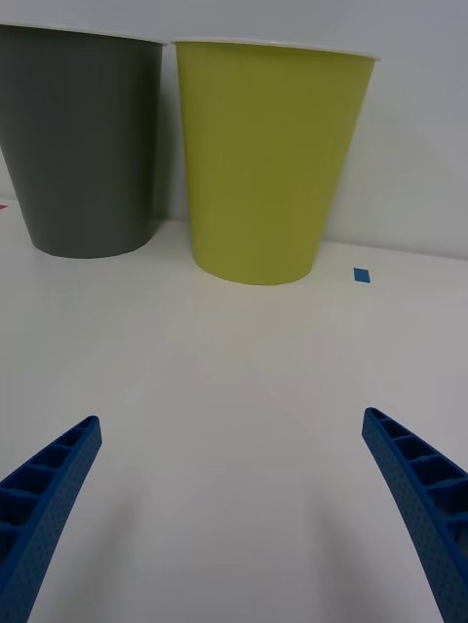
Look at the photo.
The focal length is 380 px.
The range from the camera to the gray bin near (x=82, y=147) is 15 inches.
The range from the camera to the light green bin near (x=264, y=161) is 14 inches.
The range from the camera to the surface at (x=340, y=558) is 8 inches.
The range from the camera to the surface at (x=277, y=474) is 9 inches.
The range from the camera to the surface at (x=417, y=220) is 21 inches.
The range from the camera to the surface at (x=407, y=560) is 8 inches.
